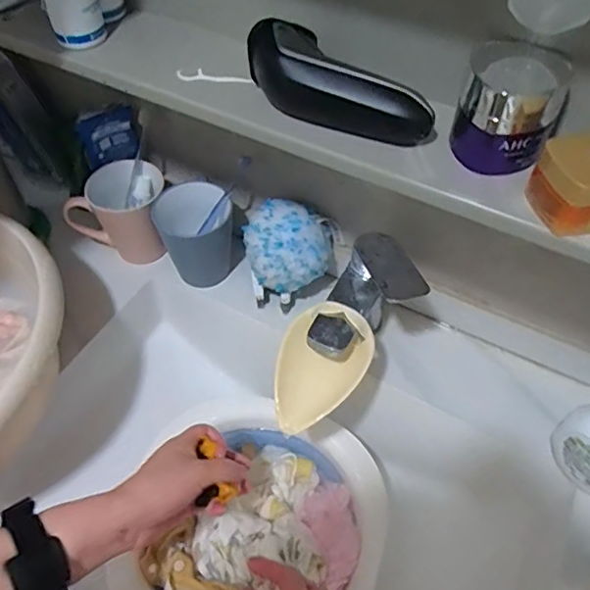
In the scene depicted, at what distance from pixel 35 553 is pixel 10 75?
58.3cm

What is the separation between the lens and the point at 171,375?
77.3cm

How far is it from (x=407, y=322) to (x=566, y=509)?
0.251 m

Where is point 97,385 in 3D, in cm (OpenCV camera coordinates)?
(-23.5, 10.8, 66.9)

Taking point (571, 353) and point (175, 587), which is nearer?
point (175, 587)

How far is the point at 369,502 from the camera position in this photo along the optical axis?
1.942ft

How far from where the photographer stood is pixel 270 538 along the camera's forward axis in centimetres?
57.7

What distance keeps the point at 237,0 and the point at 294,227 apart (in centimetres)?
23.2

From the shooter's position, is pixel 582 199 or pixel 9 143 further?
pixel 9 143

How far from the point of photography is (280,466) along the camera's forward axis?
620 millimetres

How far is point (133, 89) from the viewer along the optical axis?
494mm

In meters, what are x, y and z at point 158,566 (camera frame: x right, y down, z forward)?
(-0.135, 0.268, 0.553)

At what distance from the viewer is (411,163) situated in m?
0.420

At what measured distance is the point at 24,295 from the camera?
628mm

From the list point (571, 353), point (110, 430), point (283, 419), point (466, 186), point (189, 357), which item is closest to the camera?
point (466, 186)

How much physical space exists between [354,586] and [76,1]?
1.963 feet

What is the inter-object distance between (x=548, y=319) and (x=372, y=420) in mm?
230

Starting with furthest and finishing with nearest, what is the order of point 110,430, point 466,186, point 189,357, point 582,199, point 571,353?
point 189,357 → point 110,430 → point 571,353 → point 466,186 → point 582,199

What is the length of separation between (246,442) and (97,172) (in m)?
0.375

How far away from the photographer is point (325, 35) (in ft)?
1.865

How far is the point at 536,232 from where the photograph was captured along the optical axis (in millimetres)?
371

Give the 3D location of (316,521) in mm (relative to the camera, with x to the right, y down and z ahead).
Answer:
(22, 238, 591)

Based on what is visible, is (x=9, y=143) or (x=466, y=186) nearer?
(x=466, y=186)
